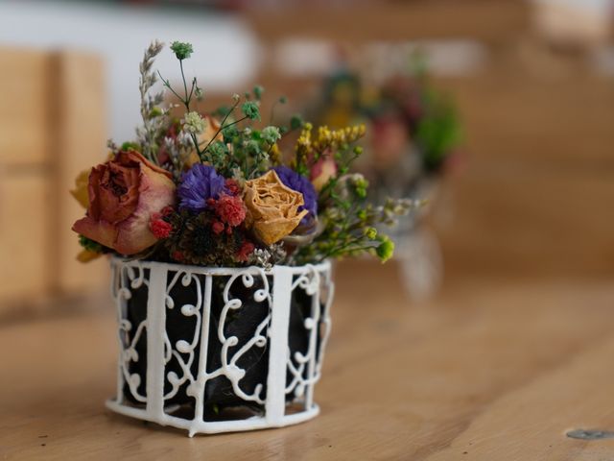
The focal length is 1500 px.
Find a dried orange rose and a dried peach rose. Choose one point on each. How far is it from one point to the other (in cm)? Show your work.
Dried orange rose: pixel (125, 203), depth ≈ 52.9 cm
Dried peach rose: pixel (271, 207), depth ≈ 53.6 cm
Offset across the image ≈ 5.2 cm
Depth offset = 53.6 − 52.9 = 0.7 cm
Distance = √(offset across the image² + depth offset²) = √(5.2² + 0.7²) = 5.2 cm
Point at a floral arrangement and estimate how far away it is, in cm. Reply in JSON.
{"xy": [226, 186], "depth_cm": 53.8}
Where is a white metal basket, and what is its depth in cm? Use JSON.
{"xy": [210, 350], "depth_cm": 55.0}
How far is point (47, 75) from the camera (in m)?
0.817
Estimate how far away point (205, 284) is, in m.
0.544
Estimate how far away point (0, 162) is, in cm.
79.0
